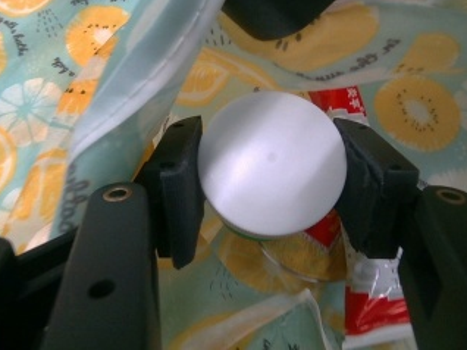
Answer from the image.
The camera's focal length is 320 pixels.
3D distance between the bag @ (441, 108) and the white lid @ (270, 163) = 15.2 cm
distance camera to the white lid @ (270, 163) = 7.9 cm
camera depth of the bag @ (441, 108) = 18.2 cm
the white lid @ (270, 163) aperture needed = 3.9 cm
